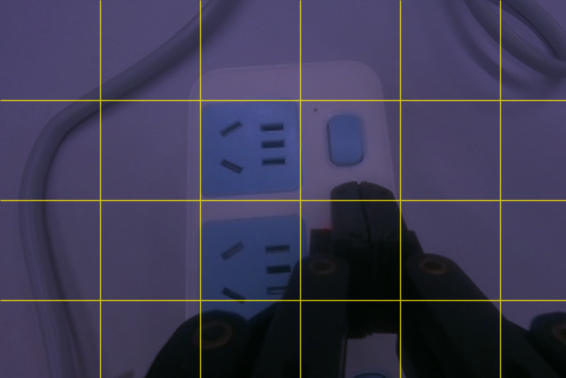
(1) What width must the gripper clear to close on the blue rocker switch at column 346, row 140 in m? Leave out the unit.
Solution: 0.012
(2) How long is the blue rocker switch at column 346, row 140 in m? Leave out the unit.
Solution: 0.019
